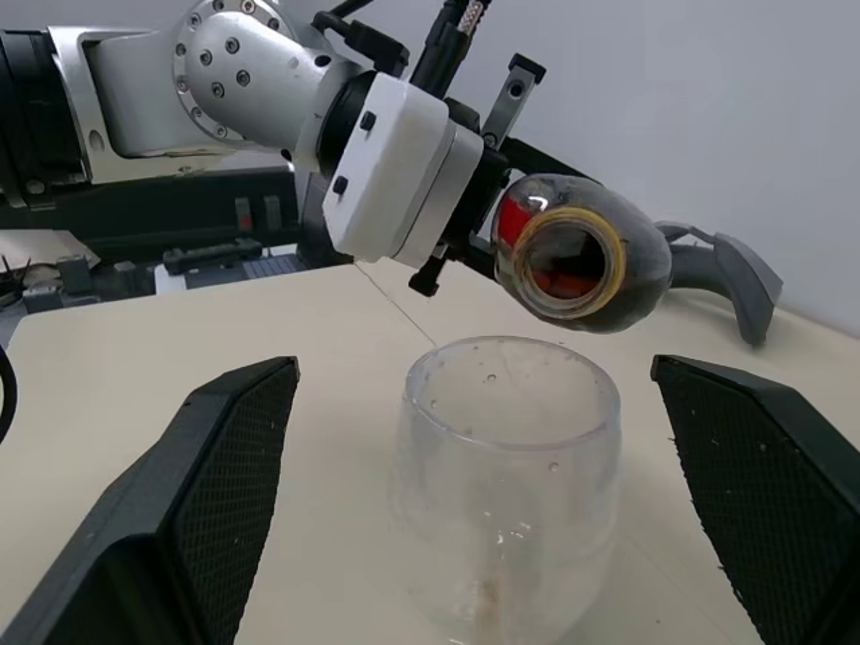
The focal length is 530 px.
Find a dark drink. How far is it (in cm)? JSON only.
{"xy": [602, 298], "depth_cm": 14.3}
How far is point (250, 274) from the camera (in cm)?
95.5
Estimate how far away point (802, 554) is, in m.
0.064
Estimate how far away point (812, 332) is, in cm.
54.8
